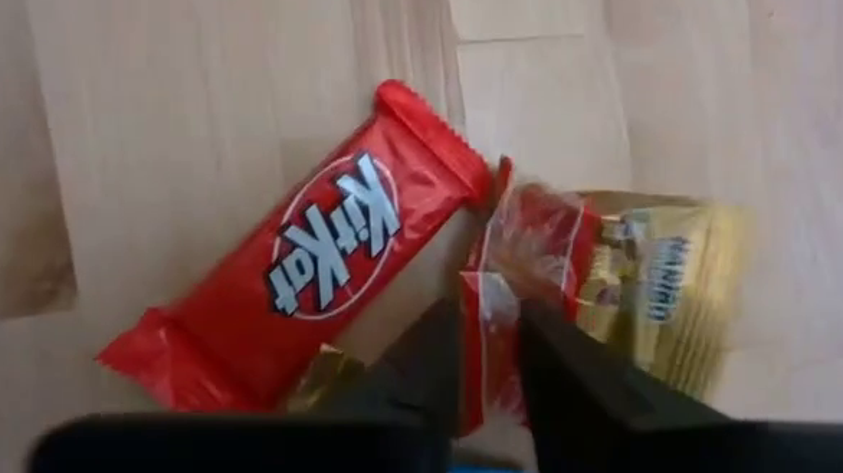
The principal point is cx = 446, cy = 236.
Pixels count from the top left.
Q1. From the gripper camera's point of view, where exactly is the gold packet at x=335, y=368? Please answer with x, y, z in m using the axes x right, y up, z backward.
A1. (-0.026, -0.030, -0.107)

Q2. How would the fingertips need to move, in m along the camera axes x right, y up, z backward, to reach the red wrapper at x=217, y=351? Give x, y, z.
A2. (-0.060, -0.006, 0.011)

